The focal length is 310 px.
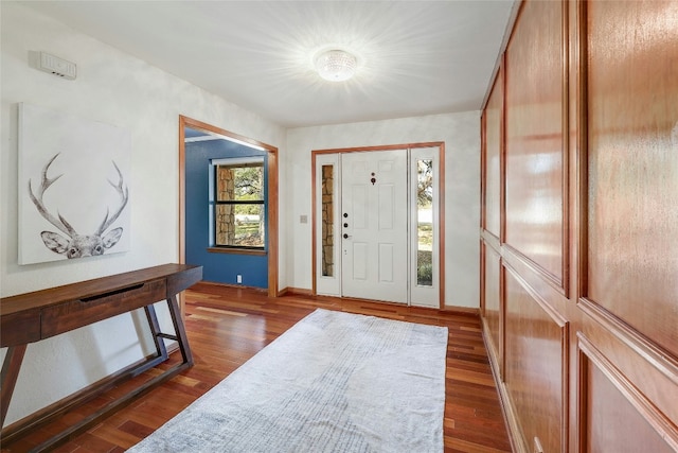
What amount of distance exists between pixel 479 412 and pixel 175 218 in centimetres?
276

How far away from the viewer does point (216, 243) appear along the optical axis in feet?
17.0

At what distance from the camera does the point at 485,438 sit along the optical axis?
5.67 feet

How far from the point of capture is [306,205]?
176 inches

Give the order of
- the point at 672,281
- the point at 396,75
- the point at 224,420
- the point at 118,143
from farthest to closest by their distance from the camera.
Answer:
the point at 396,75 > the point at 118,143 > the point at 224,420 > the point at 672,281

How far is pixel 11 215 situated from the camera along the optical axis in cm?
172

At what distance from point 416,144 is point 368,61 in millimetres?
1683

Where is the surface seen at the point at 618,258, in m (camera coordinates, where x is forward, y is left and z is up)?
(0.71, -0.64, -0.07)

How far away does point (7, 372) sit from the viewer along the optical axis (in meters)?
1.55

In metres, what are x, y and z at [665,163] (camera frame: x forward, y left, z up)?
(0.55, -0.58, 0.11)

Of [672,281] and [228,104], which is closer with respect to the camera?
[672,281]

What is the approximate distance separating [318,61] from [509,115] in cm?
139

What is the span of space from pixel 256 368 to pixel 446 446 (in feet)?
4.77

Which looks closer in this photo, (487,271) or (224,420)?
(224,420)

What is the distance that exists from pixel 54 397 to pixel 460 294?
3.74 m

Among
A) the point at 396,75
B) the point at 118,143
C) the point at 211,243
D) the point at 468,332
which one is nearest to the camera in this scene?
the point at 118,143

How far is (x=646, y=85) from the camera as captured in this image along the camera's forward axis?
0.61m

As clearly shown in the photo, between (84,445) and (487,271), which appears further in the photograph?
(487,271)

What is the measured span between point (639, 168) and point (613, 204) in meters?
0.12

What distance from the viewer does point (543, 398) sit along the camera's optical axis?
1.22 m

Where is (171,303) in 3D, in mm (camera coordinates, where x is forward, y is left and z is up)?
(2434, 1324, -610)

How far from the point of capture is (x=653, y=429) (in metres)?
0.58

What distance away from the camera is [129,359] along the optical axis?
2393mm
